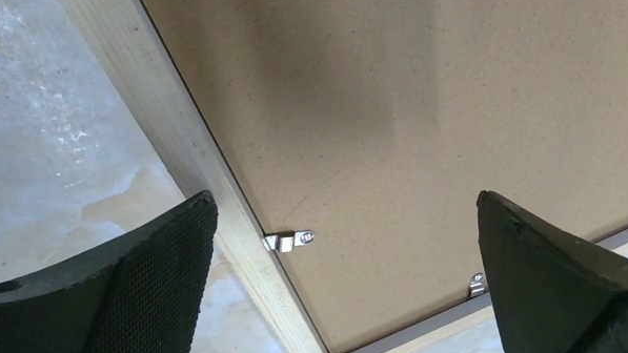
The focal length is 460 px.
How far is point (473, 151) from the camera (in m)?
0.206
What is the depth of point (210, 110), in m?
0.155
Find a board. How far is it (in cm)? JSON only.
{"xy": [437, 47], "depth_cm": 16.9}
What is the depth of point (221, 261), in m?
0.199
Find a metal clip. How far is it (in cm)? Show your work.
Location: (279, 242)
Edge pixels: (264, 245), (313, 239)
Size in pixels = √((313 - 264)² + (245 - 239)²) = 49 px
Physical size ≈ 2.2 cm
Depth = focal length × physical size / size in pixels = 460 × 2.2 / 49 = 20.7 cm
